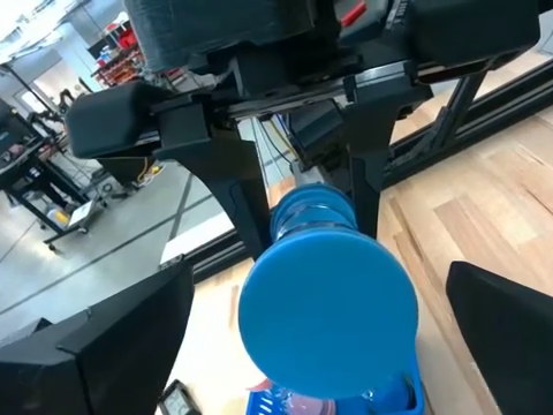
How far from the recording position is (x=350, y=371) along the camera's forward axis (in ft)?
0.297

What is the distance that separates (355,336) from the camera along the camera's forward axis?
8.8 centimetres

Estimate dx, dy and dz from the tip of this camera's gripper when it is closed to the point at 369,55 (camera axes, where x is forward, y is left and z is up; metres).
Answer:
(0.045, -0.025, 0.083)

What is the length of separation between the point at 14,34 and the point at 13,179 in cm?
196.7

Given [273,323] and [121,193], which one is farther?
[121,193]

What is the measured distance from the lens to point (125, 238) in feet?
10.836

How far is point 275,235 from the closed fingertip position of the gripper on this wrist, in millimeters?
55

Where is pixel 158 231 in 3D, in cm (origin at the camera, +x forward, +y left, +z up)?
(303.6, 95.0, -19.2)

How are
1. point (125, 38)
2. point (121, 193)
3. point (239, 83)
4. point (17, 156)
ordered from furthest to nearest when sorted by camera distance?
point (125, 38) → point (121, 193) → point (17, 156) → point (239, 83)

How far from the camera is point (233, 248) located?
60.8 cm

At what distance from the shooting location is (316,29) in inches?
5.59

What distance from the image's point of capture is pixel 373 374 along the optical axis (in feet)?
0.297

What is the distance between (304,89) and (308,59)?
0.043ft

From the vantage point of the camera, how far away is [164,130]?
0.159 meters

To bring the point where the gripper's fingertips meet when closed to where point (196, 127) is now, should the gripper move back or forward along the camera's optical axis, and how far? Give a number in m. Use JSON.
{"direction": "forward", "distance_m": 0.047}

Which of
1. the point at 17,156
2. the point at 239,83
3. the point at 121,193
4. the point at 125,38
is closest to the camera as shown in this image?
the point at 239,83

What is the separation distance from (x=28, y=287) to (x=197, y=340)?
3973 mm

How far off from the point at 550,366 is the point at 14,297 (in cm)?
454.0

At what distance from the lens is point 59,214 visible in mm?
4157

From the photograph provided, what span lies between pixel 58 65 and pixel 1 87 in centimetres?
67.6

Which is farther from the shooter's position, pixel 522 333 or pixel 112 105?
pixel 112 105

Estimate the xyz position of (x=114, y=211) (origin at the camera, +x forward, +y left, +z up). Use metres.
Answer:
(3.991, 1.709, -0.044)

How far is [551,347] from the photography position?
6.8 cm

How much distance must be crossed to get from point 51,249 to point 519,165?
15.382 ft

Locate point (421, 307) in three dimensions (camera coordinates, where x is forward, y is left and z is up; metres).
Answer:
(0.368, -0.145, -0.100)

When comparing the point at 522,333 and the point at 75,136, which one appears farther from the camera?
the point at 75,136

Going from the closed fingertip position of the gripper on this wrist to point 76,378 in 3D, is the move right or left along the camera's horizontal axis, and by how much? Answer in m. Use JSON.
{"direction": "left", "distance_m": 0.044}
